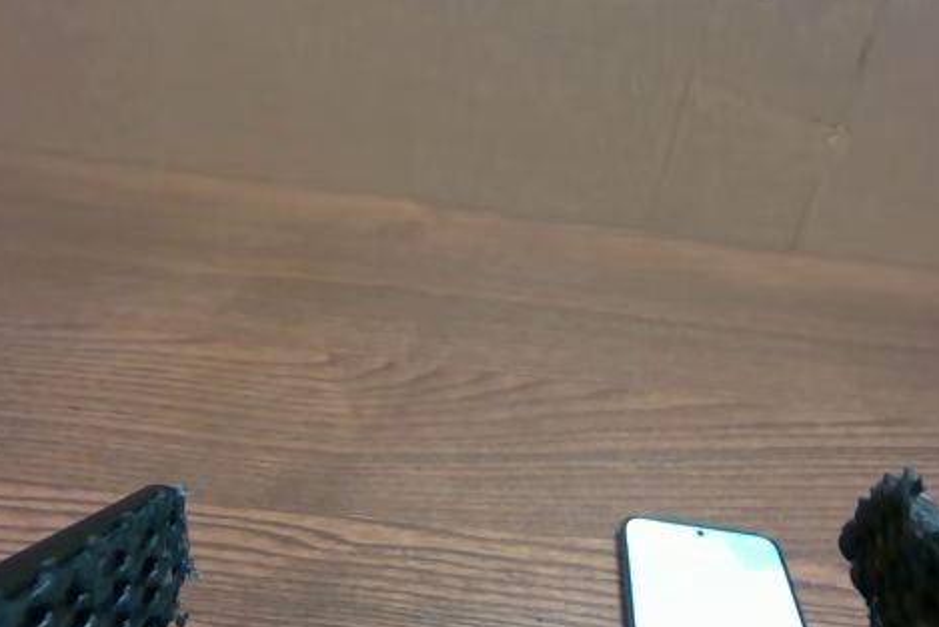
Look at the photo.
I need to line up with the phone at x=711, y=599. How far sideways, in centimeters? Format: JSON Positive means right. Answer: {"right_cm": 9.0}
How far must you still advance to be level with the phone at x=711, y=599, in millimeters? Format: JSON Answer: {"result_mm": 121}
